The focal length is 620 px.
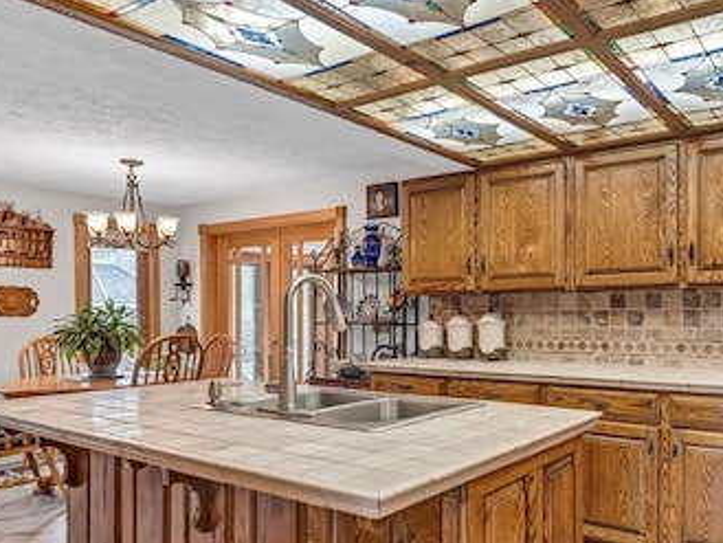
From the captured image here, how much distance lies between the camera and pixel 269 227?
5532 millimetres

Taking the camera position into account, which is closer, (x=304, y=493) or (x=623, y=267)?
(x=304, y=493)

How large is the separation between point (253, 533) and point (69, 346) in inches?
118

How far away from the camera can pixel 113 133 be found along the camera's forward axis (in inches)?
154

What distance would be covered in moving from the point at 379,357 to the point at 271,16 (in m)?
2.63

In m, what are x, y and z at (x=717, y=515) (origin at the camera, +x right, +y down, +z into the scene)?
(1.52, 1.05, 2.33)

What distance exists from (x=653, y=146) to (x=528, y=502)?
2254 mm

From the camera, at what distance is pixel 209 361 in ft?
14.3

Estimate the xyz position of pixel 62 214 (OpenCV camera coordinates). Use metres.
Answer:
(-2.40, -0.44, 5.78)

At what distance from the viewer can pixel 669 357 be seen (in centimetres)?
311

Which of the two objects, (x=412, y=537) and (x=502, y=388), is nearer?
(x=412, y=537)

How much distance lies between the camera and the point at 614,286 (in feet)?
10.1

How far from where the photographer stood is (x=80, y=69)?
2.94 meters

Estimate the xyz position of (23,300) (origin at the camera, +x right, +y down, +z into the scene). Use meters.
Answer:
(-2.60, 0.26, 5.50)

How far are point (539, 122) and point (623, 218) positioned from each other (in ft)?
2.21

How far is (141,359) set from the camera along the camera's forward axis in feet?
12.3

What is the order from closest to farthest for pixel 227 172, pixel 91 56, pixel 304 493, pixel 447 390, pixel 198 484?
pixel 304 493 < pixel 198 484 < pixel 91 56 < pixel 447 390 < pixel 227 172

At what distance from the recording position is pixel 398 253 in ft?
14.2

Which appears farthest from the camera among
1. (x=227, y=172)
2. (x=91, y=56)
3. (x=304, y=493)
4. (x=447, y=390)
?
(x=227, y=172)

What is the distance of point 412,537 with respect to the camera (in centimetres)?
131

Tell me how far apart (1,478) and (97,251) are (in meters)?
2.09

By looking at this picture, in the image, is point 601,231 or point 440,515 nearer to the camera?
point 440,515

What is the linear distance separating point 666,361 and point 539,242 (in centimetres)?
97
